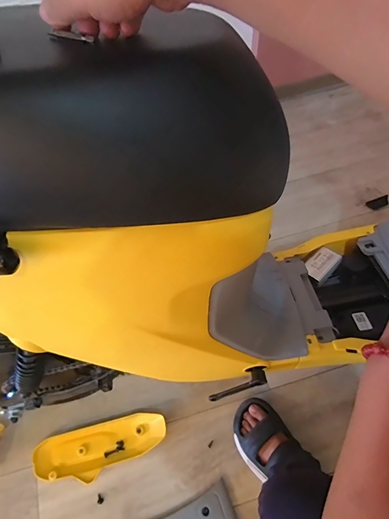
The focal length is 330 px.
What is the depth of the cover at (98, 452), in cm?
75.5
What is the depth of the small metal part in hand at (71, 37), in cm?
25.5
